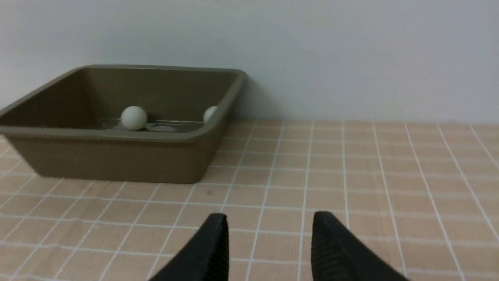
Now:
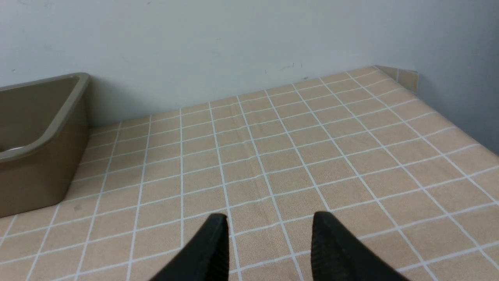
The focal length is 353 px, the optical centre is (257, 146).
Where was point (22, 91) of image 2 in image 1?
[185, 75]
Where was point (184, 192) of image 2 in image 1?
[307, 207]
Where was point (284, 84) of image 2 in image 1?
[426, 120]
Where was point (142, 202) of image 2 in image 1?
[266, 205]
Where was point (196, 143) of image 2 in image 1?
[324, 160]
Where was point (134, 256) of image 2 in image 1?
[254, 256]
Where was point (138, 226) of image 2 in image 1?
[260, 227]
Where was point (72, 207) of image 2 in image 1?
[206, 191]
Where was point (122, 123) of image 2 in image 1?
[257, 122]
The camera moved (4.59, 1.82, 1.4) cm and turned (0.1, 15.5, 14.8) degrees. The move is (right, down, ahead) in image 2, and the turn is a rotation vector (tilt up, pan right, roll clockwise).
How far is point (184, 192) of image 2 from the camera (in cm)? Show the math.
Match in image 1: (307, 207)
Lens distortion: small
Without the rotation = (307, 207) rotated by (-0.1, -15.5, -14.8) degrees = (226, 205)
Parallax in x = 226 − 184 = 42 px
Pixels from centre = 226 − 257 = -31 px
Depth = (focal length × move right − pixels from centre × move ahead) / parallax = (353 × 4.59 − (-31) × 1.4) / 42 = (1620.27 − (-43.4)) / 42 = 1663.67 / 42 = 39.6 cm
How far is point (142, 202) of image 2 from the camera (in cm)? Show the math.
Match in image 1: (266, 205)
Lens distortion: small
Without the rotation = (266, 205) rotated by (-0.1, -15.5, -14.8) degrees = (185, 215)
Parallax in x = 185 − 142 = 43 px
Pixels from centre = 185 − 257 = -72 px
Depth = (focal length × move right − pixels from centre × move ahead) / parallax = (353 × 4.59 − (-72) × 1.4) / 43 = (1620.27 − (-100.8)) / 43 = 1721.07 / 43 = 40.0 cm
